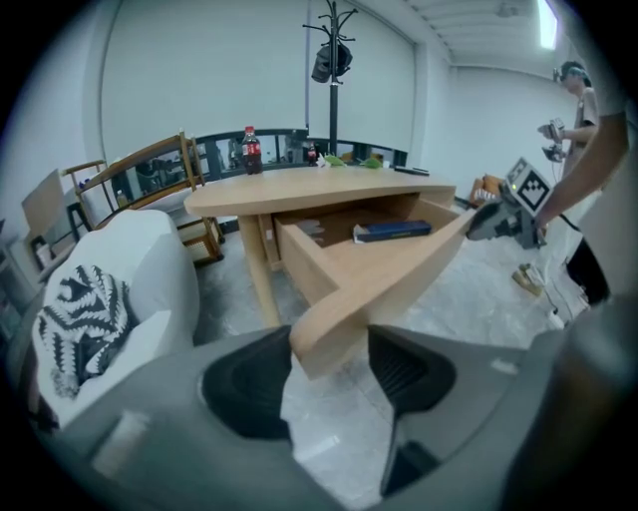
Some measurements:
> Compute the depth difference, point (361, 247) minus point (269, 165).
-96.8 cm.
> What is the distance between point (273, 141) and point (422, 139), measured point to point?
203.7 cm.
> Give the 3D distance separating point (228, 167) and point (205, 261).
100.9 cm.
